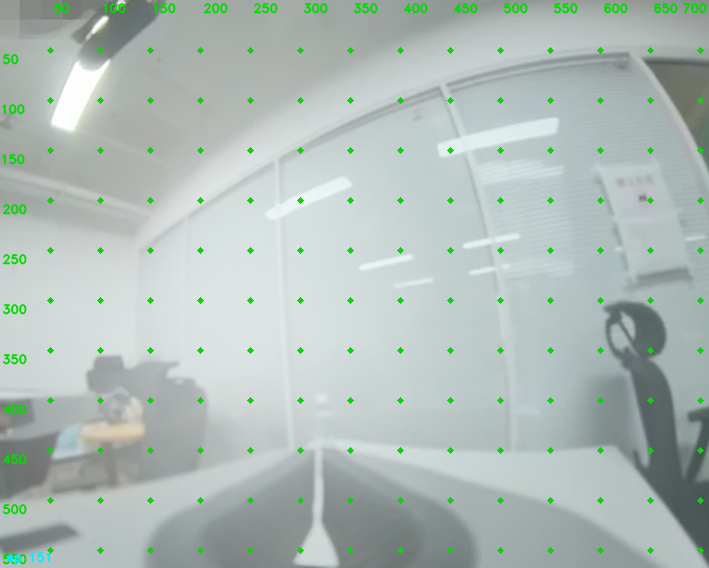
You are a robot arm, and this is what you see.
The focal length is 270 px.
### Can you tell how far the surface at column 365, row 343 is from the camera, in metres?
1.24 m.

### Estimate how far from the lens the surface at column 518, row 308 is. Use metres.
About 0.99 m from the camera.

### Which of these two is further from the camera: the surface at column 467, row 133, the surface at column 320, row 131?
I'd go with the surface at column 320, row 131.

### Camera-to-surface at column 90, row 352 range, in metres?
It's roughly 1.98 m from the lens.

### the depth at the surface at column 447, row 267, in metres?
Roughly 1.14 m.

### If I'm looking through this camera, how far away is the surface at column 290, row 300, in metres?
Estimated at 1.47 m.

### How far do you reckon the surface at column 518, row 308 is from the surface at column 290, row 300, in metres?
1.12 m or so.

